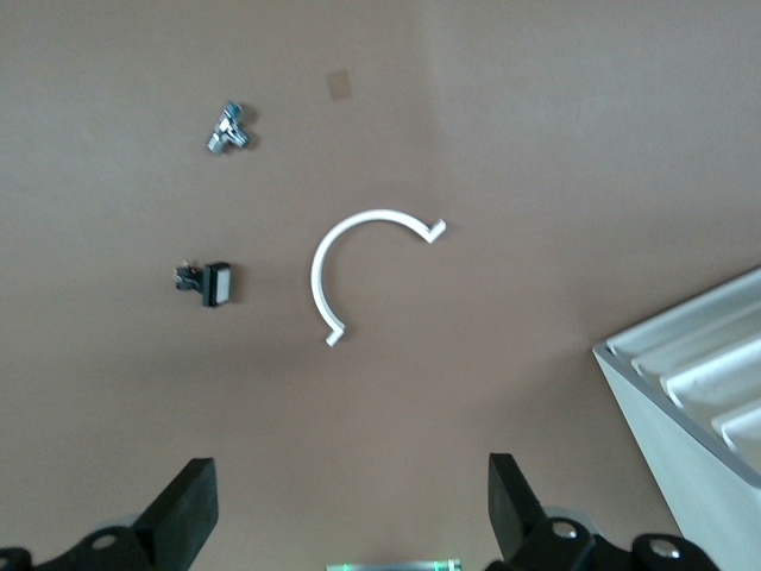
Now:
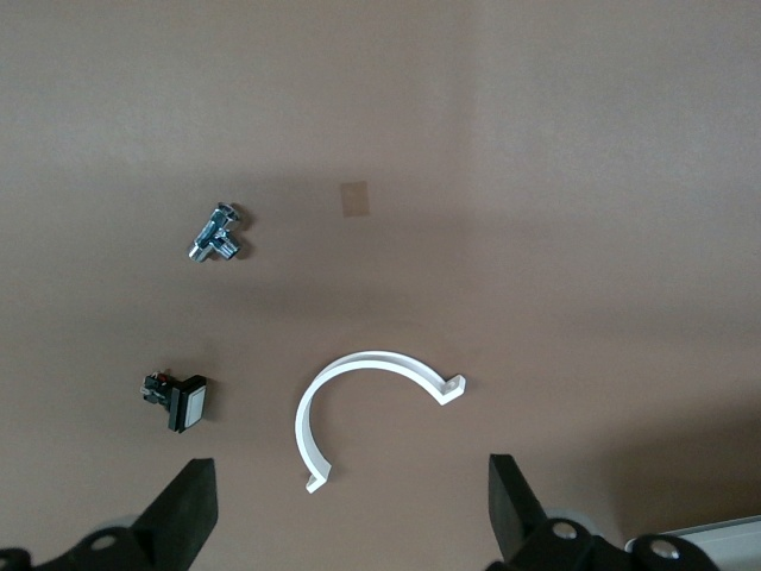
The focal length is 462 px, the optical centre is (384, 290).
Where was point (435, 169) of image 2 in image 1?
[399, 50]
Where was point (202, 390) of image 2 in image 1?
[228, 270]
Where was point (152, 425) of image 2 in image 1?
[185, 316]
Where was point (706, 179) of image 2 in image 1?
[599, 31]
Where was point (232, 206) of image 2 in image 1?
[238, 103]
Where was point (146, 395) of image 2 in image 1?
[179, 283]
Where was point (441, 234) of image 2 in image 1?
[410, 103]
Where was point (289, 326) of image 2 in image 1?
[297, 201]
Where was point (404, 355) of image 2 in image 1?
[395, 210]
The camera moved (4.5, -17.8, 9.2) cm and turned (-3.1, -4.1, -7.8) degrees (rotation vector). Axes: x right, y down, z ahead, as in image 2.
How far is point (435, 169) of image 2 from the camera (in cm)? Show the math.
Same point in image 1: (399, 50)
Lens distortion: small
Corrected for the turn = (399, 50) rotated by (3.1, 4.1, 7.8) degrees = (469, 22)
Shift in y = 22 − 169 = -147 px
Pixels from centre = 22 − 290 = -268 px
Depth = (focal length × move down − pixels from centre × move ahead) / shift = (462 × (-17.8) − (-268) × 9.2) / (-147) = (-8223.6 − (-2465.6)) / (-147) = -5758 / (-147) = 39.2 cm
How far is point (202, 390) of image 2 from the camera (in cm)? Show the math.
Same point in image 1: (228, 270)
Lens distortion: small
Corrected for the turn = (228, 270) rotated by (3.1, 4.1, 7.8) degrees = (269, 227)
Shift in y = 227 − 390 = -163 px
Pixels from centre = 227 − 290 = -63 px
Depth = (focal length × move down − pixels from centre × move ahead) / shift = (462 × (-17.8) − (-63) × 9.2) / (-163) = (-8223.6 − (-579.6)) / (-163) = -7644 / (-163) = 46.9 cm
